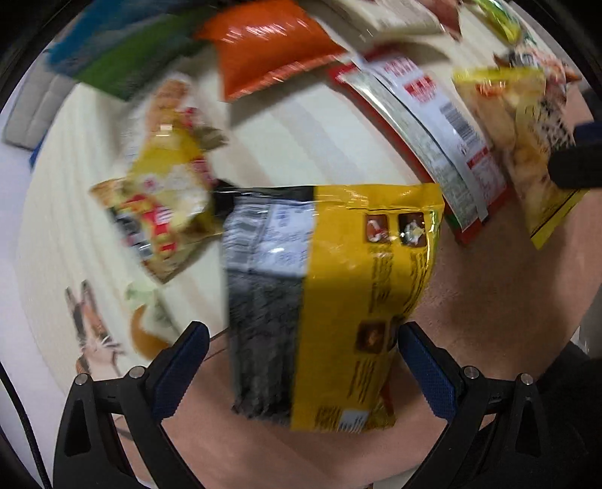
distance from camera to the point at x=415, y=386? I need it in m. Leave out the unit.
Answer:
0.114
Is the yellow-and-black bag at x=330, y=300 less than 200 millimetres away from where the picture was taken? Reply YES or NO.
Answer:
YES
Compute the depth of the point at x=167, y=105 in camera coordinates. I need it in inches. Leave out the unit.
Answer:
4.3
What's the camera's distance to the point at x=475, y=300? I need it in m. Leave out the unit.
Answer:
0.103
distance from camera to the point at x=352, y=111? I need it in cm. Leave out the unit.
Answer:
10.2
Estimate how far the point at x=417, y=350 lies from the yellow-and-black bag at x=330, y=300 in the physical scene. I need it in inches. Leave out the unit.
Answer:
1.8
